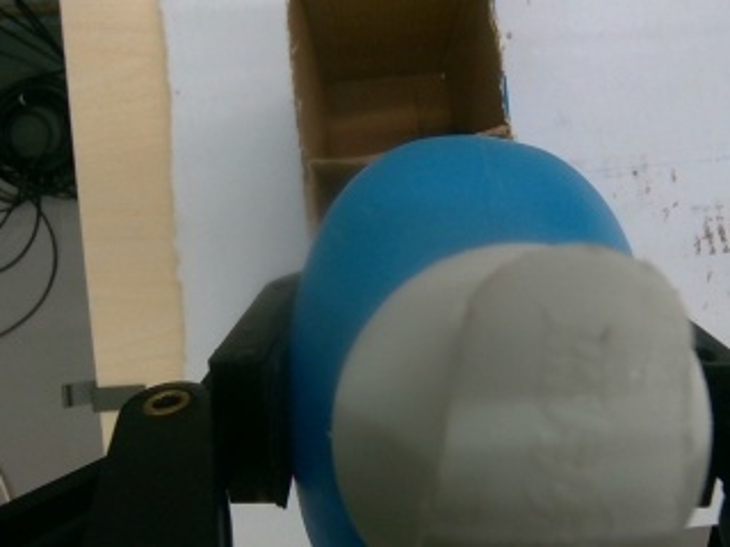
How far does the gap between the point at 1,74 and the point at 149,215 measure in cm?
97.2

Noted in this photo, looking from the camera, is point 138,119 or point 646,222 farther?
point 138,119

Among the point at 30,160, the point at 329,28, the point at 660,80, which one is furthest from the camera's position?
the point at 30,160

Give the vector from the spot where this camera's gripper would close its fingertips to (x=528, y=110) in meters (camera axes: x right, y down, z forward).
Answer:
(0.114, -0.139, 0.277)

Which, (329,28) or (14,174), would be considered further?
(14,174)

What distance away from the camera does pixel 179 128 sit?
1.366 feet

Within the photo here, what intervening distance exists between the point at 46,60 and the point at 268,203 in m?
0.992

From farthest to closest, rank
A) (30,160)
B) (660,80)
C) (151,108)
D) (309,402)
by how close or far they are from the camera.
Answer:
(30,160) > (151,108) > (660,80) > (309,402)

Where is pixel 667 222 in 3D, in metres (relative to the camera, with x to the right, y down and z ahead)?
(0.245, -0.042, 0.383)

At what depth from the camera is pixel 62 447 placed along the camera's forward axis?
113.6 centimetres

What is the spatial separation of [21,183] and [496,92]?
118.5 cm

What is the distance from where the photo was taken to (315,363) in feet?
0.252

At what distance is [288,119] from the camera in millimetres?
407

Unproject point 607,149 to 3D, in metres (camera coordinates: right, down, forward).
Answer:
(0.196, -0.101, 0.385)

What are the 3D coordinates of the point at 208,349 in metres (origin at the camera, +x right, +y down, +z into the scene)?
(-0.127, 0.063, 0.416)

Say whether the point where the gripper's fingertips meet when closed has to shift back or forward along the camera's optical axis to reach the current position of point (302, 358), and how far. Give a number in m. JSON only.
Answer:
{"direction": "back", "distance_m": 0.033}

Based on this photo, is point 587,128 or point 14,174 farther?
point 14,174

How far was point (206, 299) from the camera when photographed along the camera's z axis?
0.416 metres

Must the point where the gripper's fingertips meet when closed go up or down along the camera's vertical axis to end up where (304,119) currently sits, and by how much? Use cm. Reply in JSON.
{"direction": "up", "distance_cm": 8.2}

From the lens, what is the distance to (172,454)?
0.206ft

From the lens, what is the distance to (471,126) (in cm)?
32.0

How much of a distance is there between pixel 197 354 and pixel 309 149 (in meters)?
0.239

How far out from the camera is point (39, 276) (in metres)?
1.131

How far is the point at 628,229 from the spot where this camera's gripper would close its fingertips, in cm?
33.8

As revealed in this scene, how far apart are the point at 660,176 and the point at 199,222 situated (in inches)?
14.83

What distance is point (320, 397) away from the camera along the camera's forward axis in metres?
0.076
